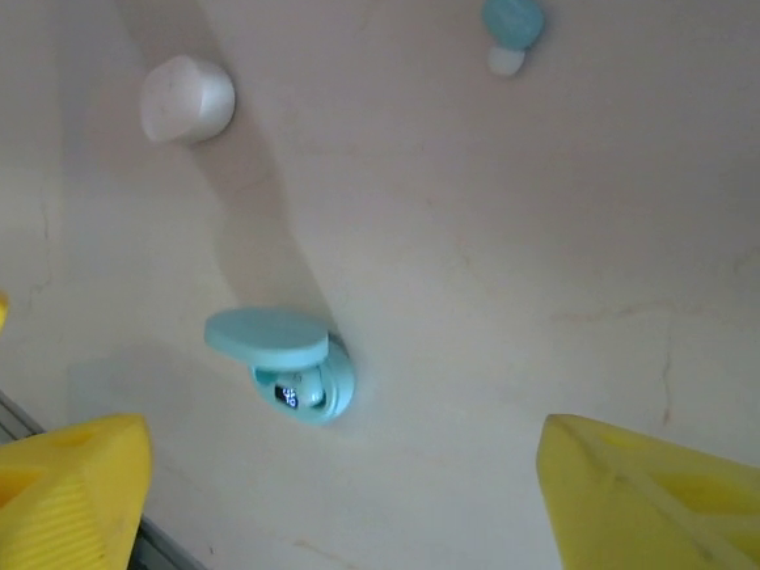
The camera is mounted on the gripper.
Q: Robot self-check: advance 5 cm in gripper direction; still short of the pale blue charging case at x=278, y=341? (yes/no)
A: Yes.
Q: Does the ray from the fingers go within 4 cm of the pale blue charging case? (yes/no)
A: No.
